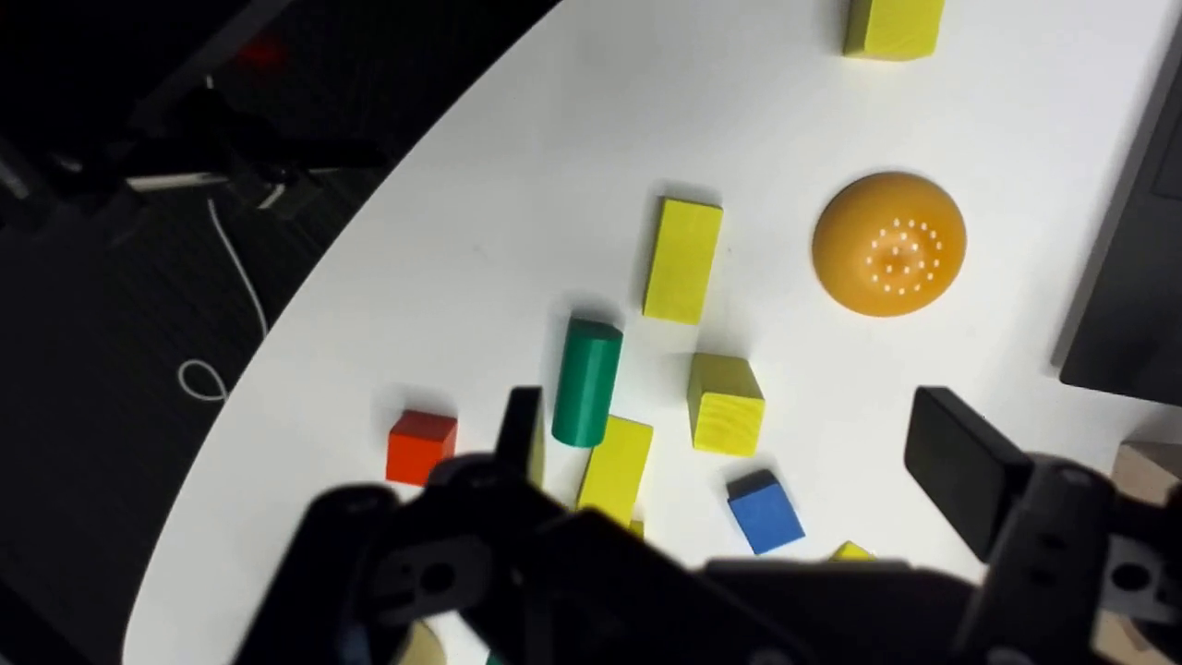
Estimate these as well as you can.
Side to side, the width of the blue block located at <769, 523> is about 2.9 centimetres.
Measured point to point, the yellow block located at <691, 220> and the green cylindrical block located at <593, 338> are 7.3 centimetres apart.
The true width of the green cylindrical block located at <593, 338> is 2.7 centimetres.
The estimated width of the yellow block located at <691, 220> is 2.8 centimetres.
